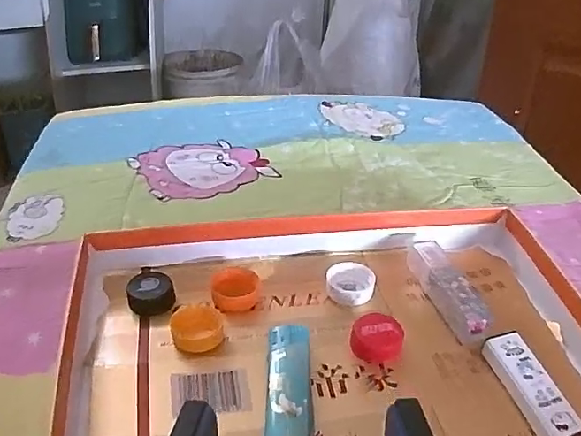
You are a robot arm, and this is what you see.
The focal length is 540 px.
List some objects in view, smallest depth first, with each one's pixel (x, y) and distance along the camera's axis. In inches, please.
1. red bottle cap: [375, 337], 11.6 in
2. orange bottle cap: [196, 328], 11.6 in
3. black bottle cap: [150, 293], 12.5 in
4. clear plastic case: [447, 288], 12.7 in
5. orange bottle cap: [235, 289], 13.2 in
6. white bottle cap: [347, 284], 13.4 in
7. white plastic bag: [287, 64], 50.0 in

